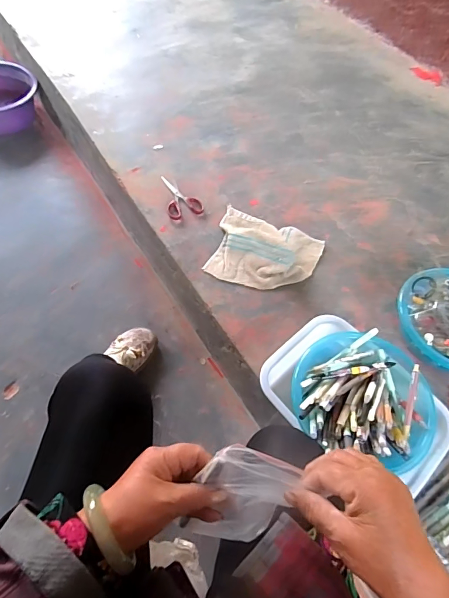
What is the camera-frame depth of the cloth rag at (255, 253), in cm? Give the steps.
Edges: (219, 223), (320, 258)
True size parallel to the image plane ~ 24.0 cm
Size in the image = sqrt((320 - 219)**2 + (258 - 223)**2) = 107 px
Focal length ~ 380 px
Distance = focal length * true size / size in the image = 380 * 24.0 / 107 = 85.2 cm
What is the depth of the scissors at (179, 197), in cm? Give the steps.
Edges: (163, 176), (175, 221)
True size parallel to the image plane ~ 11.4 cm
Size in the image = sqrt((175 - 163)**2 + (221 - 176)**2) = 47 px
Distance = focal length * true size / size in the image = 380 * 11.4 / 47 = 92.2 cm
